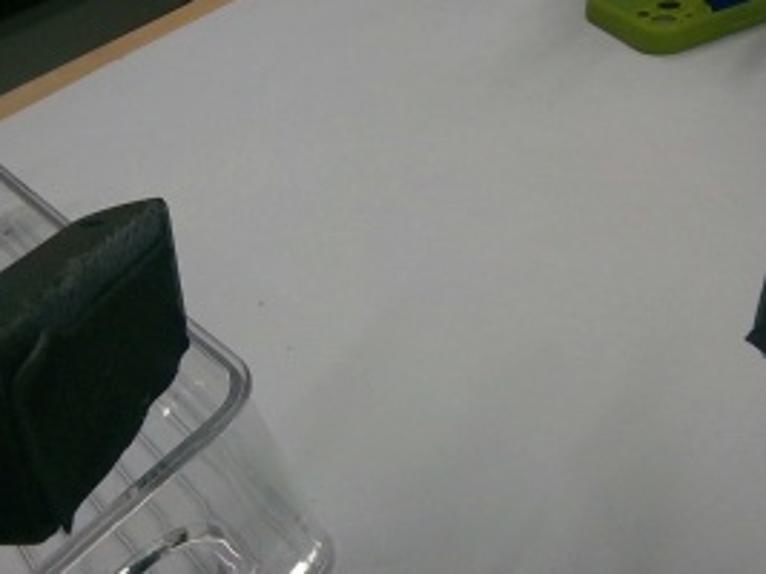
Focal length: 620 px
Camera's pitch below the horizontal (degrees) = 45
